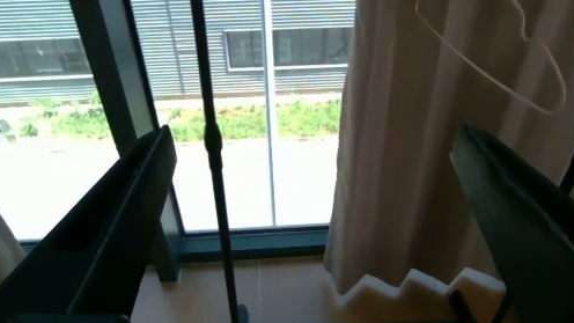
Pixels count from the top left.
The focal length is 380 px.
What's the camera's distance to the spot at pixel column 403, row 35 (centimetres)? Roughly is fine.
83 cm.
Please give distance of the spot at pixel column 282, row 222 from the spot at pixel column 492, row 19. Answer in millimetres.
1043 mm.
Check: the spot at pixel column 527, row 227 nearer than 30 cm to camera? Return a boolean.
True
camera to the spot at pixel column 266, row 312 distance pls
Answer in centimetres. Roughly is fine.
130 cm.
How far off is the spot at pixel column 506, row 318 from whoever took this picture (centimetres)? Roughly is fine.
120 cm.
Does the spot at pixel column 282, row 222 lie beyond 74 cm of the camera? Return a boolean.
True
